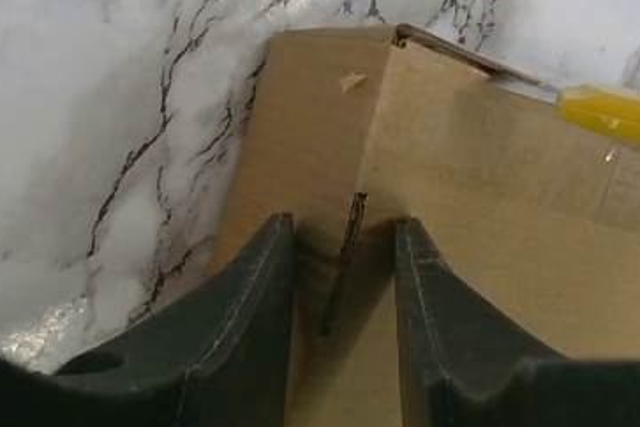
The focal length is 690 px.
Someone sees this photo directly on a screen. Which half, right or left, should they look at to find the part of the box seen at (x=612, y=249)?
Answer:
right
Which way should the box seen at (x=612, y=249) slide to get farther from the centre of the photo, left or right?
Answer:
right
